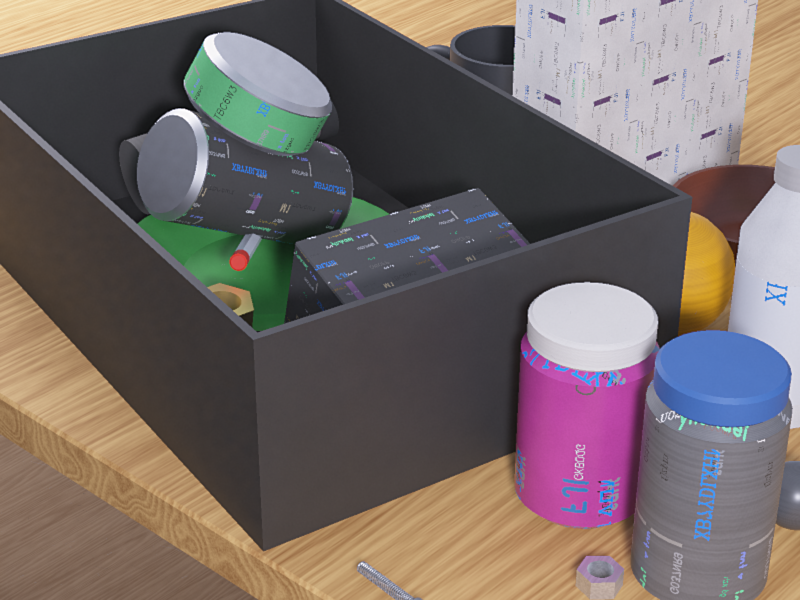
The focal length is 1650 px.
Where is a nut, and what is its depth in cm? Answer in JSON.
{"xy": [599, 577], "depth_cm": 77.9}
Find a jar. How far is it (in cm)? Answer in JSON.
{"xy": [583, 403], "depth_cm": 76.7}
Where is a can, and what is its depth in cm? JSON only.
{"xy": [257, 94], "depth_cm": 93.8}
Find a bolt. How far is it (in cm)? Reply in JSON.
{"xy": [383, 582], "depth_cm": 76.6}
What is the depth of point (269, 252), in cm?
103.8
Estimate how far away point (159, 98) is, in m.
1.094
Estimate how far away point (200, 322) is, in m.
0.781
